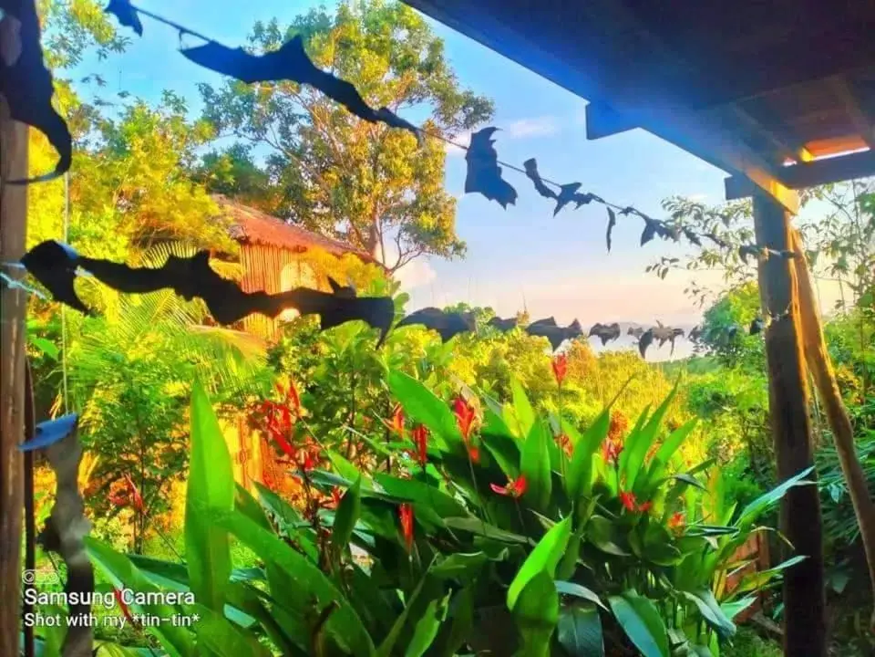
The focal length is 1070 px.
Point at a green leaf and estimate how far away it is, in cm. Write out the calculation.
Location: (207, 501)
Edges: (196, 380), (209, 607)
Size in the image = √((209 - 196)² + (607 - 380)²) = 227 px
Physical size ≈ 50.0 cm
Depth = focal length · physical size / size in the image = 1070 · 50.0 / 227 = 235.7 cm
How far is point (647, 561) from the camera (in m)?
3.07
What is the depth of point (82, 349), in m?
3.51
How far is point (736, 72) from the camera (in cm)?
309.6
